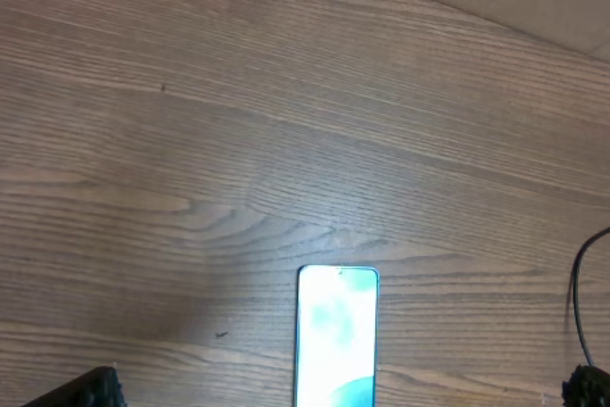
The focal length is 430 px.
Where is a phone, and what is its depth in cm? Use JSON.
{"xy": [337, 289], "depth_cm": 39.2}
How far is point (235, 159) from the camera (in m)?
0.383
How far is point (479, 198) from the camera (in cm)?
44.6
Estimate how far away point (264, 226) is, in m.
0.387
